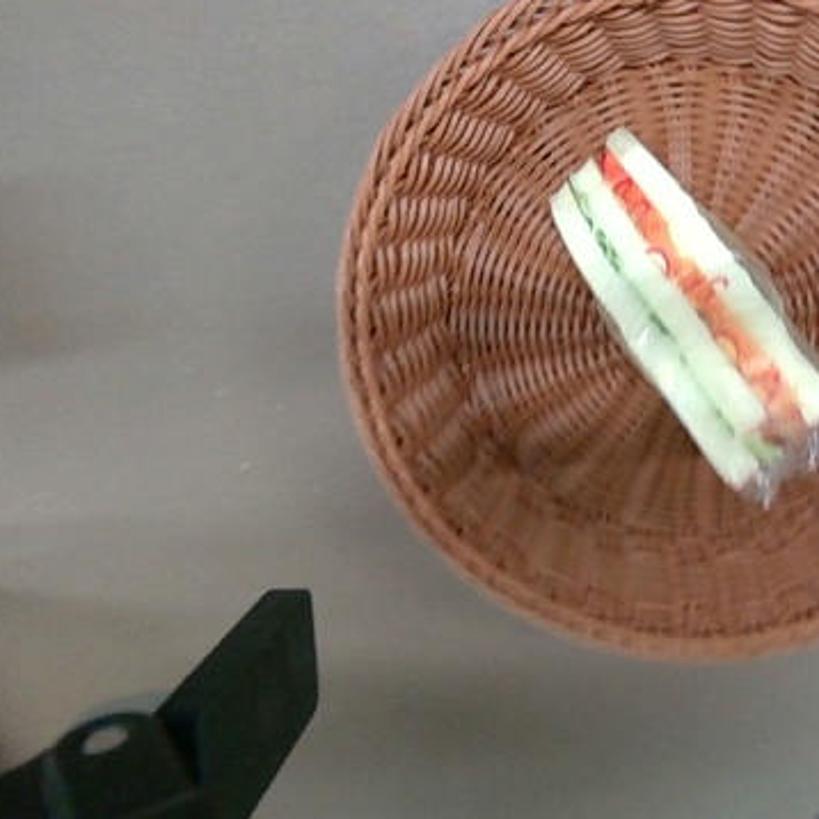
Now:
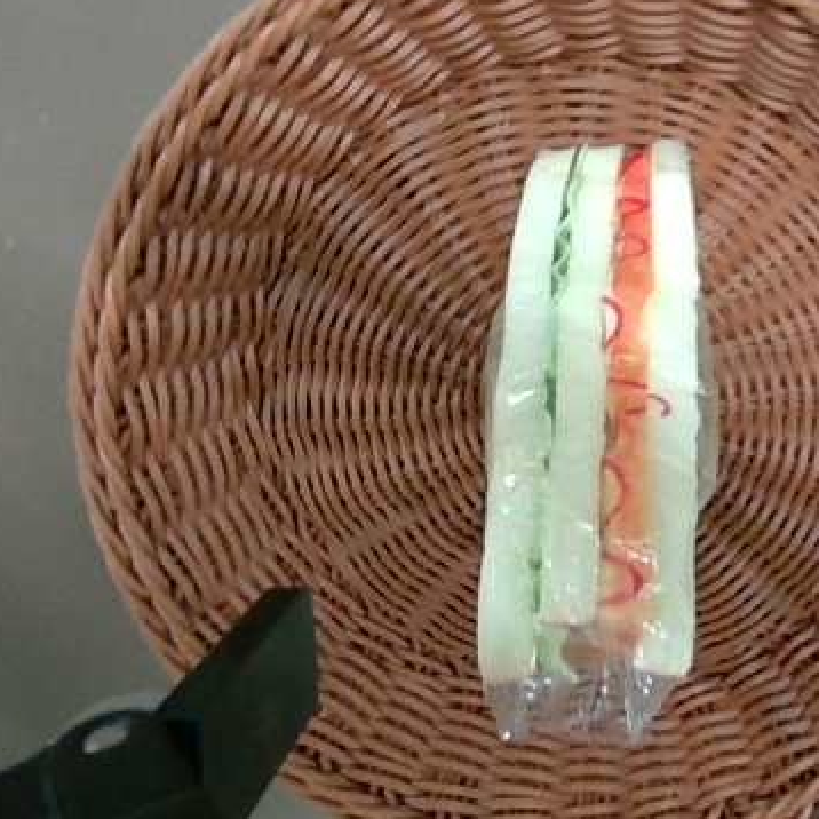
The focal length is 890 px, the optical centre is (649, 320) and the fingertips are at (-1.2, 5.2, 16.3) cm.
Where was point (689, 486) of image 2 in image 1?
[766, 310]
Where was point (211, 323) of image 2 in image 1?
[424, 357]
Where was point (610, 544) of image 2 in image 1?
[747, 373]
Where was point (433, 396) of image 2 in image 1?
[584, 358]
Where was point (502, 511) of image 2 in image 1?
[678, 399]
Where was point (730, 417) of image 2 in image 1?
[792, 289]
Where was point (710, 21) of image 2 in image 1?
[676, 24]
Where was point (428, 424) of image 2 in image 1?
[590, 373]
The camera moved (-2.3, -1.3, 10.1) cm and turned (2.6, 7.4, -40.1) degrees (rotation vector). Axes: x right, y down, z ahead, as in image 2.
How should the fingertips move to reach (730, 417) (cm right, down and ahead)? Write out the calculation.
In image 1: (792, 289)
Lens distortion: small
Corrected for the turn = (792, 289) rotated by (-2.6, -7.4, 40.1) degrees = (658, 386)
Disparity in x = 658 − 730 = -72 px
Pixels from centre = 658 − 649 = 9 px
Depth = (focal length × move right − pixels from centre × move ahead) / disparity = (890 × (-2.3) − 9 × 10.1) / (-72) = (-2047 − 90.9) / (-72) = -2137.9 / (-72) = 29.7 cm
Right of the camera = (x − centre x) × depth / focal length = (730 − 649) × 29.7 / 890 = 2.7 cm
Down from the camera = (y − centre y) × depth / focal length = (417 − 320) × 29.7 / 890 = 3.2 cm
From the fingertips = (right, down, depth) − fingertips = (2.7, 3.2, 29.7) − (-1.2, 5.2, 16.3) = (3.9, -2.0, 13.4) cm
Would the fingertips close on that exact spot? no
